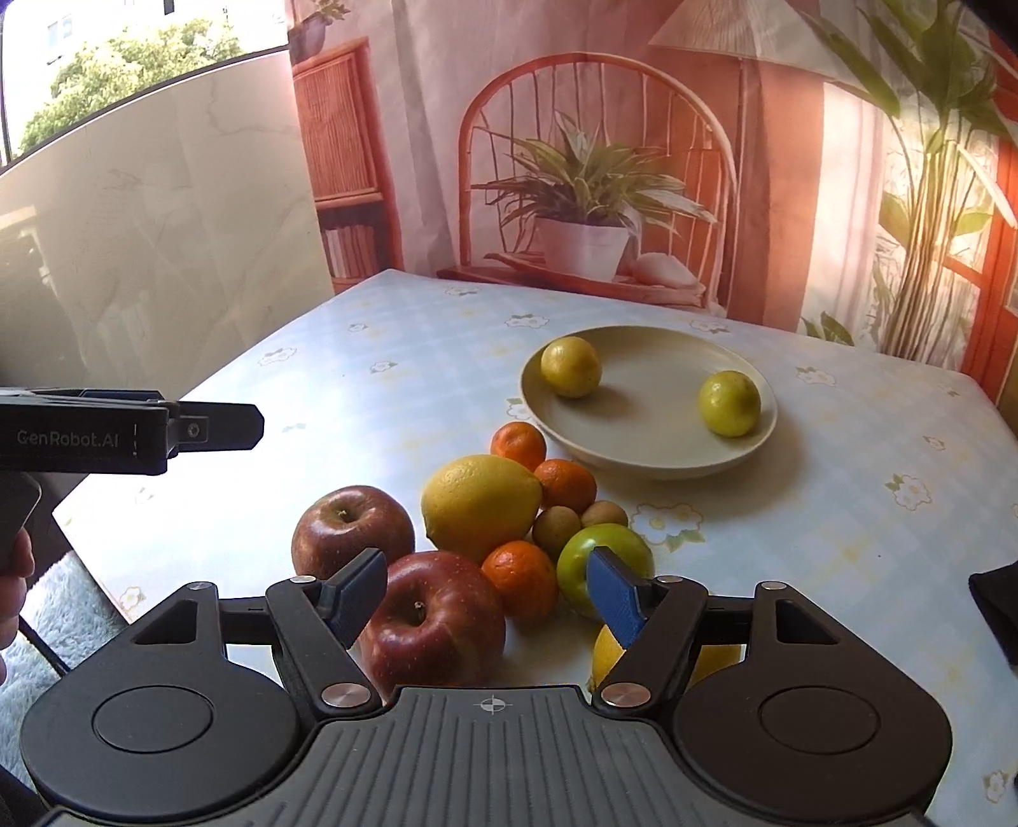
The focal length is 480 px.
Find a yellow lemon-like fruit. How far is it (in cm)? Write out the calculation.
Pixel: (478, 504)
Edge pixels: (425, 485), (531, 525)
Size in pixels = sqrt((531 - 425)^2 + (525 - 485)^2) = 113 px
True size: about 5.7 cm
Distance = focal length * true size / size in pixels = 480 * 5.7 / 113 = 24.2 cm
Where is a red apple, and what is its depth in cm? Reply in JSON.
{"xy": [355, 518], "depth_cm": 21.9}
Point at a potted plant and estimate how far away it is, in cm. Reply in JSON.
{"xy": [588, 193], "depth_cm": 57.4}
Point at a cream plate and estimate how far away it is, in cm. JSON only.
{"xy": [641, 423], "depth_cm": 33.2}
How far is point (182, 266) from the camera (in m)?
0.850
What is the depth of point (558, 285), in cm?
68.2
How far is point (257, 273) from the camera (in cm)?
95.7
